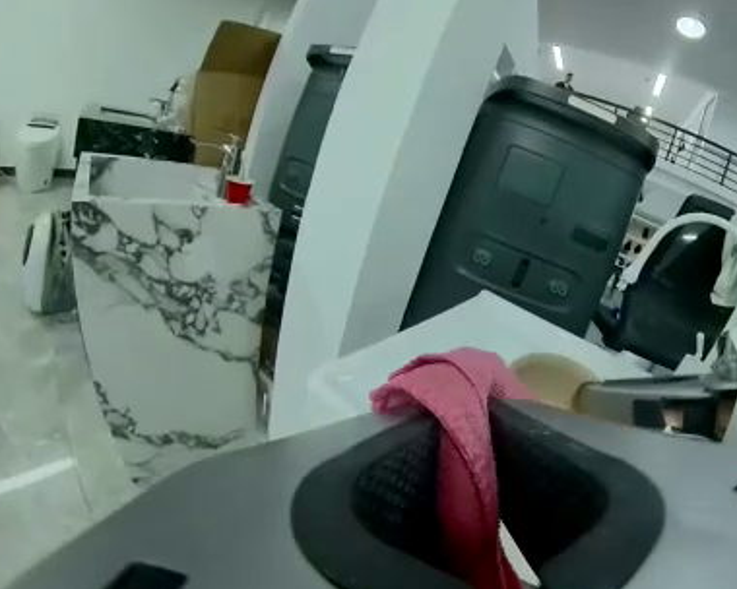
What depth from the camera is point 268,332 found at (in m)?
1.12

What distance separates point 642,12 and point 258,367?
18.518 feet

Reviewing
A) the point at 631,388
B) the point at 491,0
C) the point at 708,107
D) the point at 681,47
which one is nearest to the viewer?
the point at 631,388

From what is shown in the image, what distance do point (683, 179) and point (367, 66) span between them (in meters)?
5.73

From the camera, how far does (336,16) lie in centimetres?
106.1

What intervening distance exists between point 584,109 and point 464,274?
54.5cm

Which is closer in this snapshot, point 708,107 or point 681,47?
point 681,47

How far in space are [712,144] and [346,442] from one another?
641.0 centimetres

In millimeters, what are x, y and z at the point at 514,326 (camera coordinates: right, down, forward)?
(298, 74, 558)

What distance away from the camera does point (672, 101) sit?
2.49 metres

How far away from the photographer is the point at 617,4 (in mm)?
1848

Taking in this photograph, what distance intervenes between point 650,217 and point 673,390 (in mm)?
5518

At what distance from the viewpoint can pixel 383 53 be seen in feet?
1.61

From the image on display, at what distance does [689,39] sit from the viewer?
5.034 ft

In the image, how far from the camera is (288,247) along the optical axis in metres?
1.20

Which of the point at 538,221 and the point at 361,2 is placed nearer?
the point at 538,221

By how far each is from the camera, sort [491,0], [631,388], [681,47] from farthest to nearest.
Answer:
[681,47] → [491,0] → [631,388]

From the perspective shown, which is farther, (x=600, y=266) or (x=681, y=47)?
(x=681, y=47)

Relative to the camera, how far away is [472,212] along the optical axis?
0.73m

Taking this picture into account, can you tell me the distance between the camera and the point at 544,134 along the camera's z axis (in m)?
0.59

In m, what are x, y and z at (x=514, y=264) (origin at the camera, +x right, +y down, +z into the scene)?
(0.388, -0.077, 0.715)

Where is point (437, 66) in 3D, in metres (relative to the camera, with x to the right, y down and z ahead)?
(0.101, -0.423, 0.443)

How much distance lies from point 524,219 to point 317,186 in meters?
0.53
